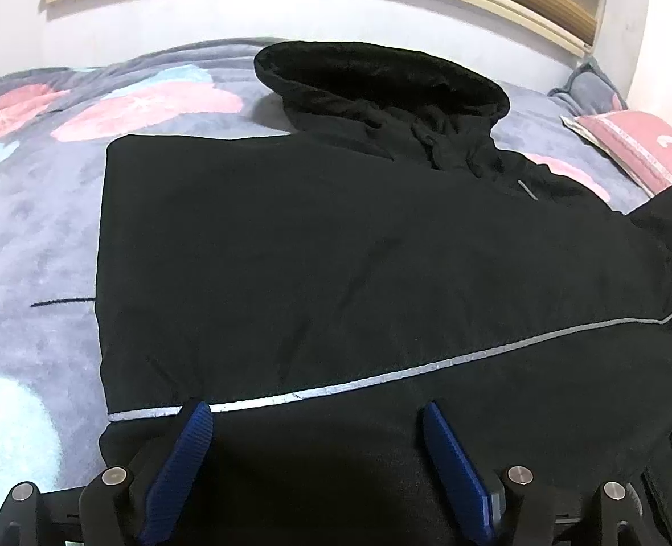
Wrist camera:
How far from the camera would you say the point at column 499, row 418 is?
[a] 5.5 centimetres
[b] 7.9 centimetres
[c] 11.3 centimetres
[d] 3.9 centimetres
c
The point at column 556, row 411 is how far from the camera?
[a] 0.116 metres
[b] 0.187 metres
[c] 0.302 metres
a
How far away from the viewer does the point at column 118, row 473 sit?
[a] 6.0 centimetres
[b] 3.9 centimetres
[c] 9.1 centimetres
a
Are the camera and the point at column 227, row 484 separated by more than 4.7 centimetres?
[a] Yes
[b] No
a
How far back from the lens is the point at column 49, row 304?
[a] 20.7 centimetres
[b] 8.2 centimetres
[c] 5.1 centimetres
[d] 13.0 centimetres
d
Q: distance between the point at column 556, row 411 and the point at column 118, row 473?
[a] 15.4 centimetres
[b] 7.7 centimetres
a
